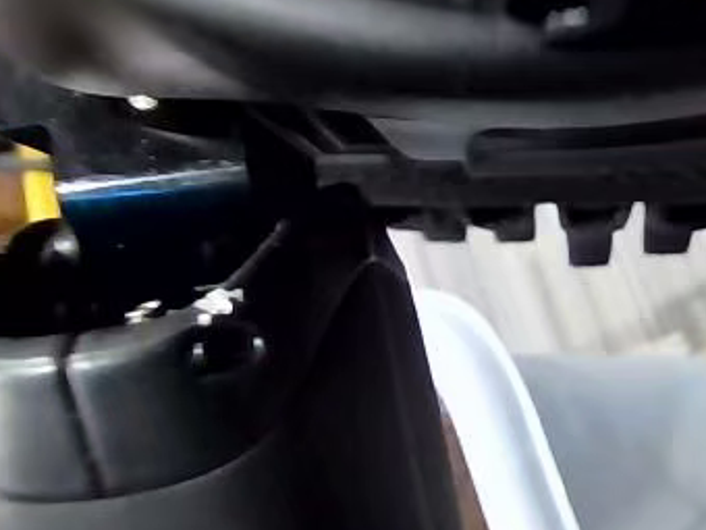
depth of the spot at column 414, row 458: 7.7 centimeters
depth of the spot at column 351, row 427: 6.7 centimeters
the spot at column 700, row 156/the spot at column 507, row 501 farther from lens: the spot at column 507, row 501
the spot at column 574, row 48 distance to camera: 5.3 centimeters
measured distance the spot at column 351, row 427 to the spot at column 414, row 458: 1.5 centimeters
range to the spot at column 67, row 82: 7.0 centimeters
